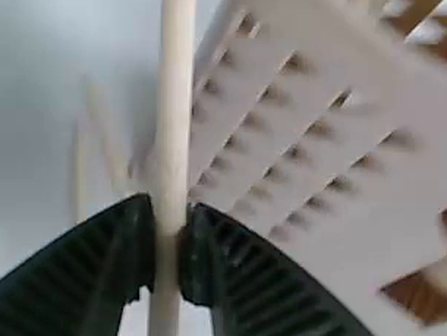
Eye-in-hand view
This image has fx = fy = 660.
- Quick one: depth of pixel (25, 71)?
(1) 28.5 cm
(2) 47.7 cm
- 1
- Where along the depth axis is pixel (53, 285), counting from the camera?
(1) 2.6 cm
(2) 10.4 cm
(3) 21.0 cm
(4) 5.2 cm
- 2
- What's the distance to pixel (256, 318) from the camera position?
(1) 10.0 cm
(2) 5.7 cm
(3) 3.3 cm
(4) 1.9 cm
- 1
- What's the distance from my viewpoint to pixel (253, 334)?
(1) 1.2 cm
(2) 2.4 cm
(3) 9.7 cm
(4) 4.9 cm
- 3
